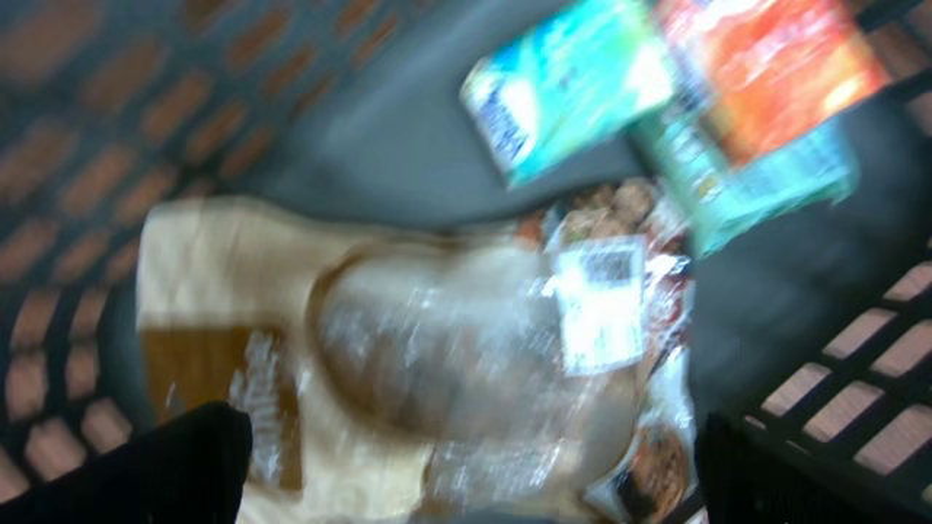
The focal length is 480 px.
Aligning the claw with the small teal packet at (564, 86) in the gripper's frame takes 3.9 centimeters to the right and 5.3 centimeters up.
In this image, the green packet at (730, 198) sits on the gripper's right.
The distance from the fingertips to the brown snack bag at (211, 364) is 12.8 centimeters.
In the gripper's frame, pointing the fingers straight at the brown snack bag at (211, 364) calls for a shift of 9.7 centimeters to the left and 4.1 centimeters down.
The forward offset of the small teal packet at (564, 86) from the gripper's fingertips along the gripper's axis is 12.7 centimeters.
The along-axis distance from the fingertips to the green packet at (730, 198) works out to 11.2 centimeters.
